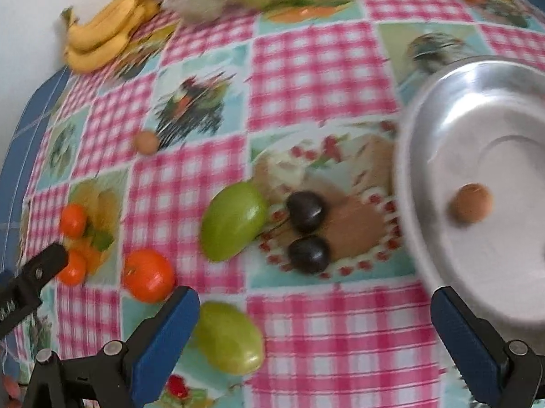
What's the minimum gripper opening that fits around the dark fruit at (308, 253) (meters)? Approx. 0.025 meters
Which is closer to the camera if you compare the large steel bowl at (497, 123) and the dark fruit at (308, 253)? The dark fruit
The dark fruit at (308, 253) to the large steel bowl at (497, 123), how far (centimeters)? Approx. 18.0 centimeters
